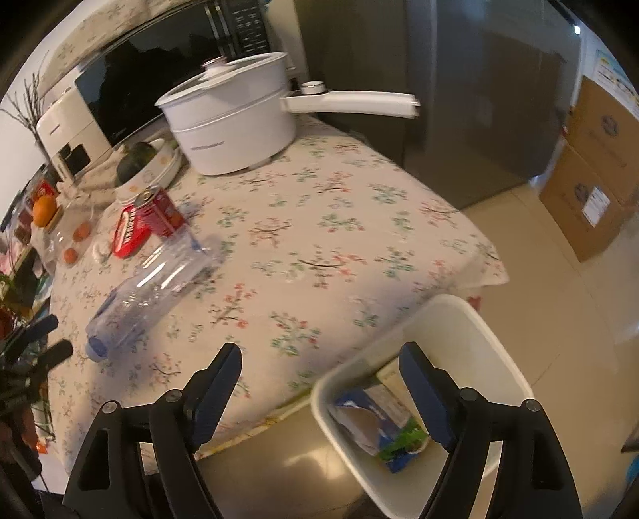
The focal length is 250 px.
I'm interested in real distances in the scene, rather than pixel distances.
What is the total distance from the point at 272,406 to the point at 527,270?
74.6cm

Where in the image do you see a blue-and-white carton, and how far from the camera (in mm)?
(380, 415), 273 mm

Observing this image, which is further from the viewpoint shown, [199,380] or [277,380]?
[277,380]

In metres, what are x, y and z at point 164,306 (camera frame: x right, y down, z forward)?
(-0.199, 0.032, 0.266)

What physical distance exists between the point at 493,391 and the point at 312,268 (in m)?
0.304

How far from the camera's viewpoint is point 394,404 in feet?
1.111

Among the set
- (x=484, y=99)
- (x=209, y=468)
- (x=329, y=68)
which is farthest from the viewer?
(x=329, y=68)

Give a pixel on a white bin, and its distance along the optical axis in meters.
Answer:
[471,319], 0.259 meters

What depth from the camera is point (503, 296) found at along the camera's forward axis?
20.27 inches

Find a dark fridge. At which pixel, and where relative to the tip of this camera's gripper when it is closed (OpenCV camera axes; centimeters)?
(479,100), offset (31.8, -39.9, 18.6)

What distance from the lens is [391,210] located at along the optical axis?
11.35 inches

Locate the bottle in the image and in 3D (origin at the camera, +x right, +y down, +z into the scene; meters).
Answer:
(160, 280), at (-0.216, -0.001, 0.279)

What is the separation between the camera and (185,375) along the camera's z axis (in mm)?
217

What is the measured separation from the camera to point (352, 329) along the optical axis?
221mm

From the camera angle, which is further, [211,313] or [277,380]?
[211,313]

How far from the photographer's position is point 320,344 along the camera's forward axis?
0.716ft

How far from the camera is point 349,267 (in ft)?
0.836

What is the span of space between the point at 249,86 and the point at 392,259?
11.95 inches

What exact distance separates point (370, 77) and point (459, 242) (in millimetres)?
433

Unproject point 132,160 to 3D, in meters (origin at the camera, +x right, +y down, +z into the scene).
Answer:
(-0.361, -0.230, 0.325)

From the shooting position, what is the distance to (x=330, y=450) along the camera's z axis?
420mm
